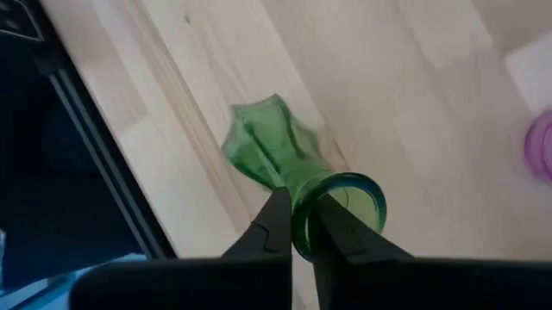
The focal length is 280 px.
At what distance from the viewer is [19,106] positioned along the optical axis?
363 millimetres

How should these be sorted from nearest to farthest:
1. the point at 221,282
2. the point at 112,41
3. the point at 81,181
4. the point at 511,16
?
the point at 221,282, the point at 511,16, the point at 112,41, the point at 81,181

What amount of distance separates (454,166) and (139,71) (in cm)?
29.7

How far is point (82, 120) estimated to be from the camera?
0.931 feet

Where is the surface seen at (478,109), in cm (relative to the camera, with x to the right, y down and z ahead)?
(15.9, -3.6, 21.8)

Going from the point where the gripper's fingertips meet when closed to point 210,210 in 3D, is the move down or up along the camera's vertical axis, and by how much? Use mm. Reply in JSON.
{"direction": "down", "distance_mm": 35}

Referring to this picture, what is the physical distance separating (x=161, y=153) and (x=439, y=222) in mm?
261

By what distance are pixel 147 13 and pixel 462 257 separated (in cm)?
35.6

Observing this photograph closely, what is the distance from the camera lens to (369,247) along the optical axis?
2.45 inches

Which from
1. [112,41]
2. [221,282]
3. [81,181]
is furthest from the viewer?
[81,181]

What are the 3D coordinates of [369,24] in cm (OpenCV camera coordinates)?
(7.6, -10.7, 22.6)

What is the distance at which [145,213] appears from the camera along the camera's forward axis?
0.924 feet

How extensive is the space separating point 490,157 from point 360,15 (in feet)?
0.506

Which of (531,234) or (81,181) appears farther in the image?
(81,181)

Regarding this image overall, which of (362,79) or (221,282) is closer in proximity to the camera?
(221,282)

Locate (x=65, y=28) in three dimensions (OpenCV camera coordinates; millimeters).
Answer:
(-216, -130, 282)

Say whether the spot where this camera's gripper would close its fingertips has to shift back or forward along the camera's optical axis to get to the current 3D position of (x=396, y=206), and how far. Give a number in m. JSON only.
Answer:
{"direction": "forward", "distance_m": 0.129}

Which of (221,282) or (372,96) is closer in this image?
(221,282)

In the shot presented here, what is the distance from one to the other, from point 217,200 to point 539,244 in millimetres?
271

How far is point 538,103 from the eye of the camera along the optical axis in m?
0.209

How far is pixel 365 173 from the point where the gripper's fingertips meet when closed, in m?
0.146

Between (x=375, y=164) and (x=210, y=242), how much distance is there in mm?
173

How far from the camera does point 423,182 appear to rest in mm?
231

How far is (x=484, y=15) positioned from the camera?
8.25 inches

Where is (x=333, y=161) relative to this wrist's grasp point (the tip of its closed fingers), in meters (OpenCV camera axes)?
(0.039, -0.014, 0.135)

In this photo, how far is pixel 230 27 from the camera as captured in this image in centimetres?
24.8

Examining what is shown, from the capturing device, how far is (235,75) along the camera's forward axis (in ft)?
0.828
